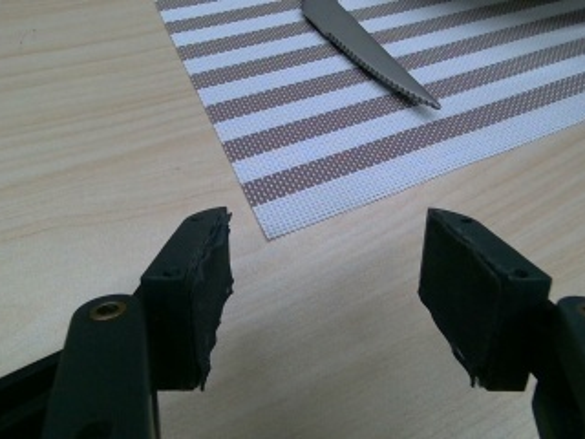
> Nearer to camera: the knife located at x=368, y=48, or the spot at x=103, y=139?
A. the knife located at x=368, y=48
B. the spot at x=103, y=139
B
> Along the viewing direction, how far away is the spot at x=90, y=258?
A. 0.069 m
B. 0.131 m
B
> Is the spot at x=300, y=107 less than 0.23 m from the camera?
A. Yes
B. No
A
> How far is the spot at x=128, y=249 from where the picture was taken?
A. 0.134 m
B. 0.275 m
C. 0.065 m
A
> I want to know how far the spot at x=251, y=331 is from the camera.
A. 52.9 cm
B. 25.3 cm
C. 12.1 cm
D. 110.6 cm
C
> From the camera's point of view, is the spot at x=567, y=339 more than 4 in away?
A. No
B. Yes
A
